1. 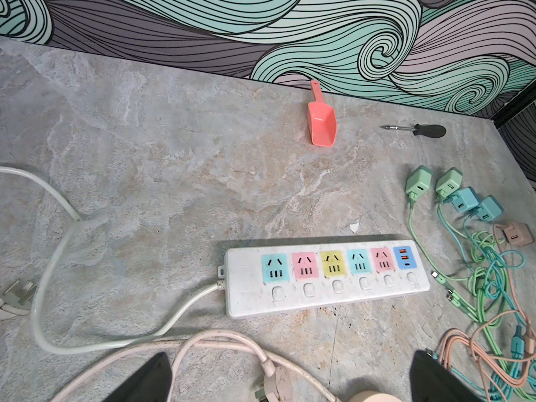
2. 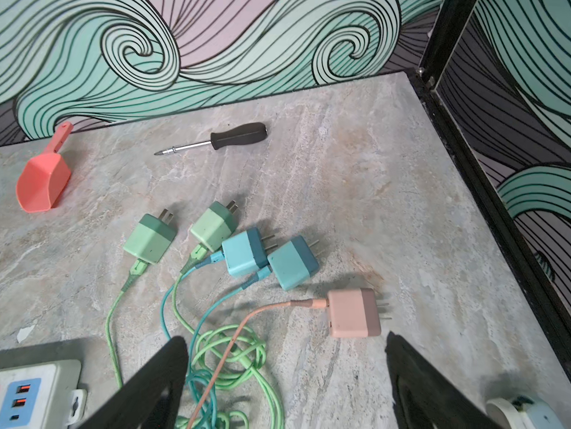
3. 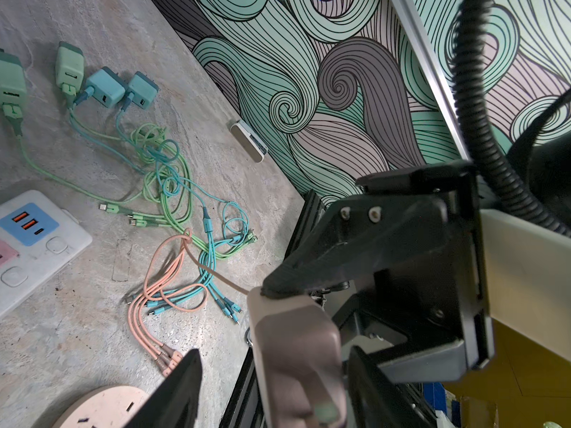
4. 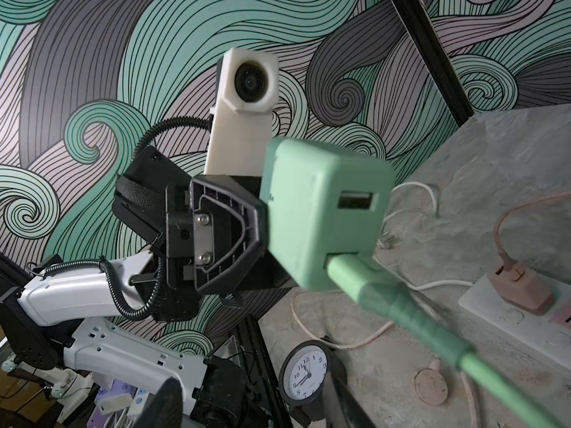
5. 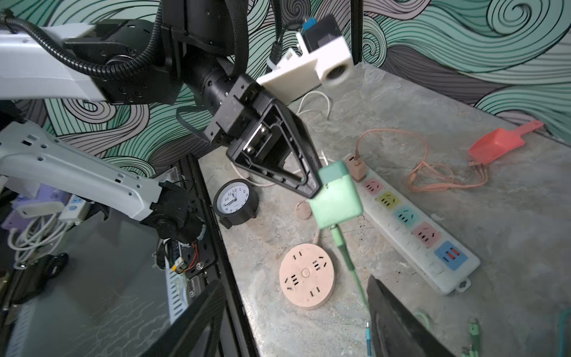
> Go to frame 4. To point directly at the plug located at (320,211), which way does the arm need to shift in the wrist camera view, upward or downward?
Up
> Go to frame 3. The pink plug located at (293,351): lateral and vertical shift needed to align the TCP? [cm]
0.6 cm to the right, then 2.0 cm up
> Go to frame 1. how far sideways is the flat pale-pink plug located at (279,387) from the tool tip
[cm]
1.0 cm to the left
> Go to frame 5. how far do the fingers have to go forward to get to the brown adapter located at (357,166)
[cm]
Roughly 31.1 cm
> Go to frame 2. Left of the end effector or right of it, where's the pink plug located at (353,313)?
Right
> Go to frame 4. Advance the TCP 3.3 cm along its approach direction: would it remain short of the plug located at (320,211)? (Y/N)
N
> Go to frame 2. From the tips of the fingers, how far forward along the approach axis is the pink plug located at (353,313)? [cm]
Roughly 10.1 cm
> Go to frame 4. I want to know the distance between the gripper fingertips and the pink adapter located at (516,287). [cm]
Roughly 34.2 cm
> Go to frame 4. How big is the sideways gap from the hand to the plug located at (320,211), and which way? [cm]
2.2 cm to the right
